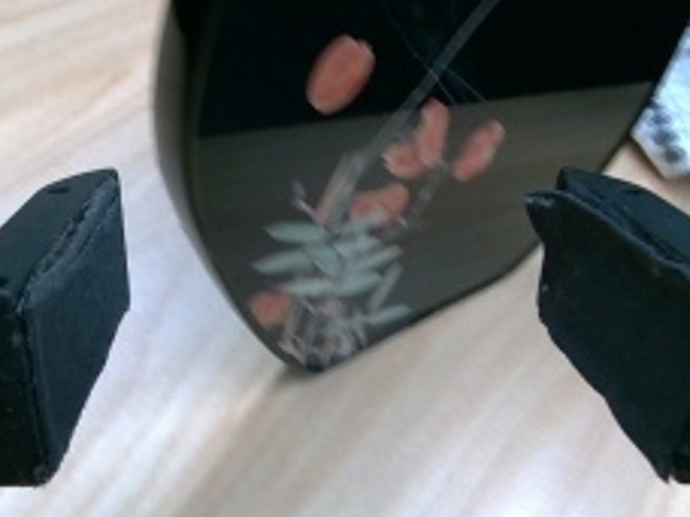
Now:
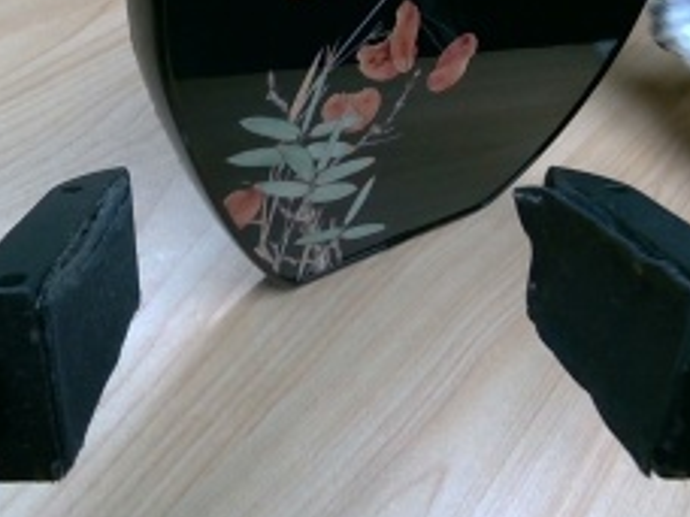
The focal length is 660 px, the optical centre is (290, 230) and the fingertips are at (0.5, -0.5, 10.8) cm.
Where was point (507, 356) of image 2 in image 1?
[538, 439]
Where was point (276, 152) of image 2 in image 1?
[302, 253]
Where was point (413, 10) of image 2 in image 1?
[441, 108]
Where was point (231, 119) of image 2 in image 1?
[256, 223]
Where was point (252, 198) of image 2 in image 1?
[278, 299]
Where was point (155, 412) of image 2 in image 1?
out of view
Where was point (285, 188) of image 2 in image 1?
[311, 286]
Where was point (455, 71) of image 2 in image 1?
[481, 158]
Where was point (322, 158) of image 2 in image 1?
[348, 254]
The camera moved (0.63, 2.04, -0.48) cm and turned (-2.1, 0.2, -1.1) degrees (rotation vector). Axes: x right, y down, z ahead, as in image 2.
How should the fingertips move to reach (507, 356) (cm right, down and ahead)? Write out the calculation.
In image 1: (538, 439)
Lens distortion: small
Without the rotation = (538, 439) rotated by (2.1, -0.2, 1.1) degrees = (529, 417)
Shift in y = 417 - 356 = 61 px
Pixels from centre = 417 - 230 = 187 px
Depth = (focal length * move down - pixels from centre * move ahead) / shift = (660 * 2.04 - 187 * (-0.48)) / 61 = (1346.4 - (-89.76)) / 61 = 1436.16 / 61 = 23.5 cm
Right of the camera = (x - centre x) * depth / focal length = (507 - 290) * 23.5 / 660 = 7.7 cm
Down from the camera = (y - centre y) * depth / focal length = (356 - 230) * 23.5 / 660 = 4.5 cm
From the fingertips = (right, down, depth) - fingertips = (7.7, 4.5, 23.5) - (0.5, -0.5, 10.8) = (7.2, 5.0, 12.7) cm
Between the fingers? no
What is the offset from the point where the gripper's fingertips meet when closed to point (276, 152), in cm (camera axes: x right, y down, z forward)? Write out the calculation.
In image 1: (302, 253)
Lens distortion: small
Without the rotation = (302, 253) rotated by (2.1, -0.2, 1.1) degrees = (299, 229)
Shift in y = 229 - 152 = 77 px
Pixels from centre = 229 - 230 = -1 px
Depth = (focal length * move down - pixels from centre * move ahead) / shift = (660 * 2.04 - (-1) * (-0.48)) / 77 = (1346.4 - 0.48) / 77 = 1345.92 / 77 = 17.5 cm
Right of the camera = (x - centre x) * depth / focal length = (276 - 290) * 17.5 / 660 = -0.4 cm
Down from the camera = (y - centre y) * depth / focal length = (152 - 230) * 17.5 / 660 = -2.1 cm
From the fingertips = (right, down, depth) - fingertips = (-0.4, -2.1, 17.5) - (0.5, -0.5, 10.8) = (-0.9, -1.6, 6.7) cm
Between the fingers? no
